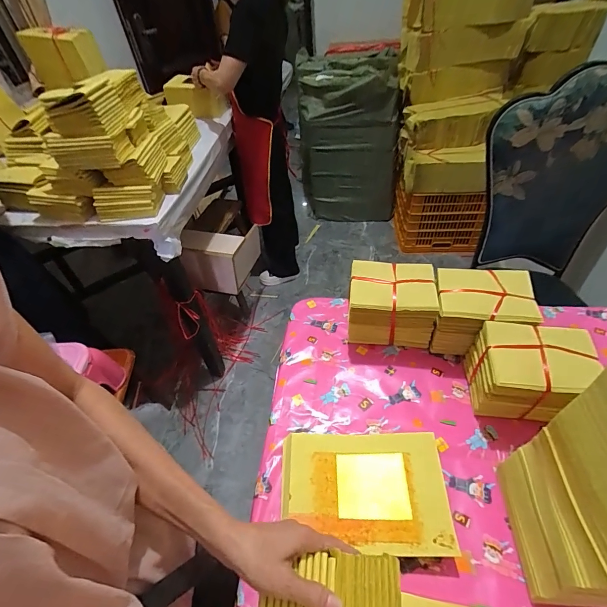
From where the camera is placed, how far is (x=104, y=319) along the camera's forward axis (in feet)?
6.032

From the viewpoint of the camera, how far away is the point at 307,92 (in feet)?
6.262

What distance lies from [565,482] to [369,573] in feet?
0.827

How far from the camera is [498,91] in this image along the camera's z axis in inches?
62.19

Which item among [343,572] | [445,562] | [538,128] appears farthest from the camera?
[538,128]

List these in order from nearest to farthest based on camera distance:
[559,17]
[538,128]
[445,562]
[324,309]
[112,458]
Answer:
[112,458] < [445,562] < [324,309] < [538,128] < [559,17]

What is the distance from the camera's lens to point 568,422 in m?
0.396

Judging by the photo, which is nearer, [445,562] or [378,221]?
[445,562]

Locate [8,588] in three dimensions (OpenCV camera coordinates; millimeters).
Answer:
(-152, 147, 179)

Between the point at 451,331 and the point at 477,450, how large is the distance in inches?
7.88

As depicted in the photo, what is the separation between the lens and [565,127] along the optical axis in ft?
3.049

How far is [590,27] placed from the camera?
136.4 centimetres

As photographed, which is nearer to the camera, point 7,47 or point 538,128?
point 538,128

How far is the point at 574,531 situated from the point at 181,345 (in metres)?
1.761

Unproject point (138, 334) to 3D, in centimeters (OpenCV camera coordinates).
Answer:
(-88.3, 16.8, 185.2)

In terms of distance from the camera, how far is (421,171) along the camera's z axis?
1599 millimetres

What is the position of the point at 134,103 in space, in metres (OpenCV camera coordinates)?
(-0.510, -0.603, 1.045)

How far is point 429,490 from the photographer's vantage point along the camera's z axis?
502 millimetres

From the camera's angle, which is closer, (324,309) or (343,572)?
(343,572)

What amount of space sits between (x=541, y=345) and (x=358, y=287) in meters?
0.313

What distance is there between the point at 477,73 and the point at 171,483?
1.881 meters

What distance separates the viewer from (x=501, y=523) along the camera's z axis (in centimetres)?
49.8

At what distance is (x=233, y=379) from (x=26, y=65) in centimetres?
195.2
